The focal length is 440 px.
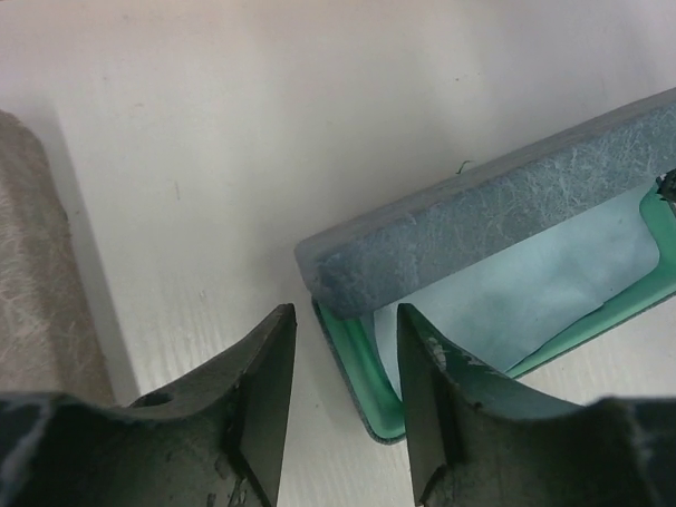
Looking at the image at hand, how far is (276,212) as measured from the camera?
0.18 meters

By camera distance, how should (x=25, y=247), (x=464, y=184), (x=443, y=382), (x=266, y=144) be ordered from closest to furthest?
(x=443, y=382) → (x=464, y=184) → (x=25, y=247) → (x=266, y=144)

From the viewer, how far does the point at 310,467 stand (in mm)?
168

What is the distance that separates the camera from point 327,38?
19.5 centimetres

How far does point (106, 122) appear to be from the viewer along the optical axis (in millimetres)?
179

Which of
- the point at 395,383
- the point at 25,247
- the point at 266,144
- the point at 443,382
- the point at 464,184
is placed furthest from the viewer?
the point at 266,144

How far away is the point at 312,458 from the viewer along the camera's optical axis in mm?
169

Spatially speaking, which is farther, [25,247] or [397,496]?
[397,496]

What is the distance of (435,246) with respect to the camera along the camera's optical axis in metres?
0.10

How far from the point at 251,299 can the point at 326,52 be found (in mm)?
113

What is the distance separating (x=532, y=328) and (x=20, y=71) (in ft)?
0.77

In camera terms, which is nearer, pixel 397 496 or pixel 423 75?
pixel 397 496

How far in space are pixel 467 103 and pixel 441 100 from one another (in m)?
0.01

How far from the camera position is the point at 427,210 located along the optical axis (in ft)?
0.33

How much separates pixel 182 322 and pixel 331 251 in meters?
0.10

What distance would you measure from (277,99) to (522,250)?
0.12m

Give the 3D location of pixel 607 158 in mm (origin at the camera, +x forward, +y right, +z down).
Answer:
(108, 69, -24)

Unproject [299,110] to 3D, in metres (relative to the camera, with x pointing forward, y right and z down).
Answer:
(0.189, -0.017, -0.062)

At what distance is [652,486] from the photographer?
0.094 ft

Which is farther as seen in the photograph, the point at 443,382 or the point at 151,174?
the point at 151,174

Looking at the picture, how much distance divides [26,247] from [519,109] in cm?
20.4

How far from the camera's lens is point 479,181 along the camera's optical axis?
0.357 ft

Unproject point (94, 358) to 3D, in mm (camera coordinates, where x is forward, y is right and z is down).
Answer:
(156, -87, 37)
